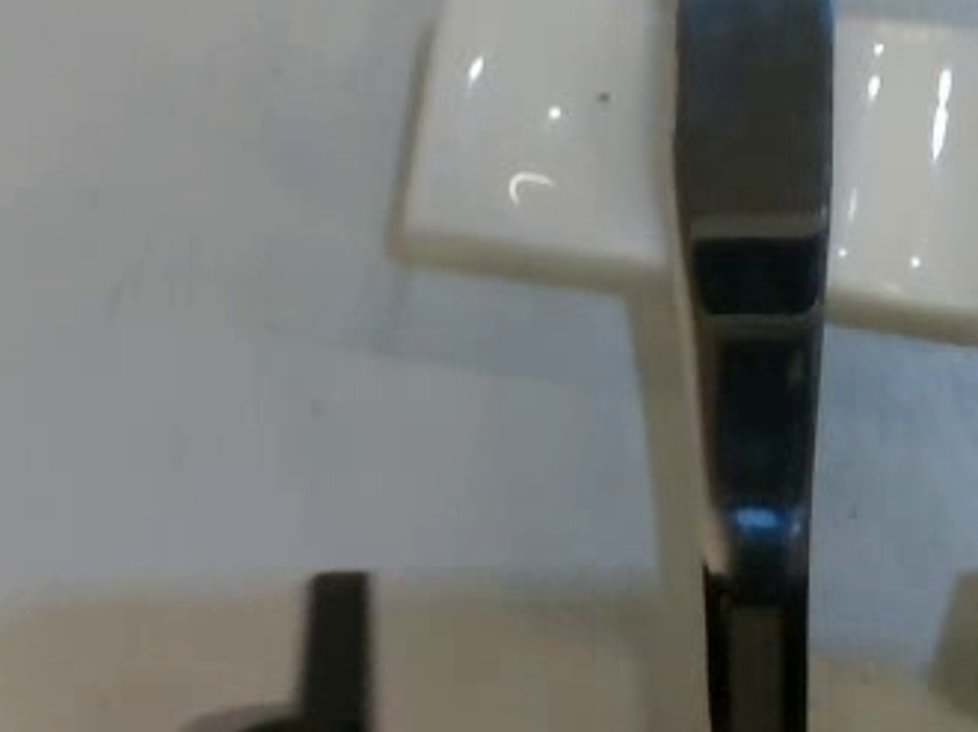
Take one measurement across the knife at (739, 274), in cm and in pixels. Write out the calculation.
Physical size ≈ 1.4 cm
Edges: (686, 274), (825, 274)
Apparent size = 825 - 686 = 139 px
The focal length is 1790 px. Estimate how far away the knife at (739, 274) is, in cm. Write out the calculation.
Distance = focal length · physical size / apparent size = 1790 · 1.4 / 139 = 18.0 cm
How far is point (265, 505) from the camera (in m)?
0.217
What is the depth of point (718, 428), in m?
0.187
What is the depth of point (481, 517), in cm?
21.3
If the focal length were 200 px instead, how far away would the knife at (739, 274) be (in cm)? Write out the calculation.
Distance = focal length · physical size / apparent size = 200 · 1.4 / 139 = 2.0 cm
